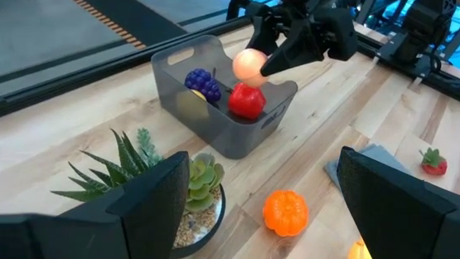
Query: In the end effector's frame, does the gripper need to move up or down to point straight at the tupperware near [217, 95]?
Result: Down.
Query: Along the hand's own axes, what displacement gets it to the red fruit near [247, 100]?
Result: Right: 4 mm, down: 66 mm, forward: 300 mm.
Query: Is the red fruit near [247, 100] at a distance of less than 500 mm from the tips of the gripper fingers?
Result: Yes.
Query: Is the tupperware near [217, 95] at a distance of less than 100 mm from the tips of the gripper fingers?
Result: No.
